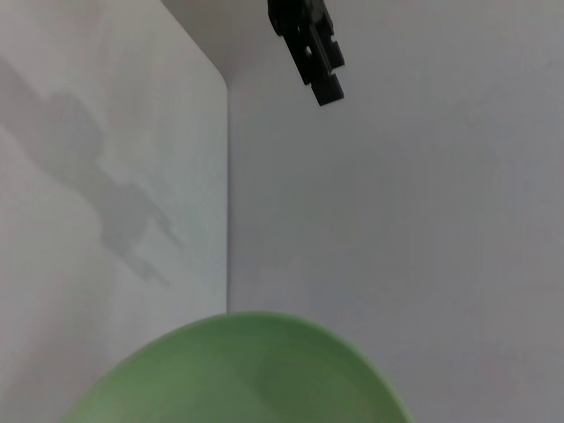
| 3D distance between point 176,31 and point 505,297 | 569 millimeters |
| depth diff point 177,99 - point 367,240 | 126 millimeters |
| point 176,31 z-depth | 769 millimeters |
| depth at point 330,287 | 560 millimeters |
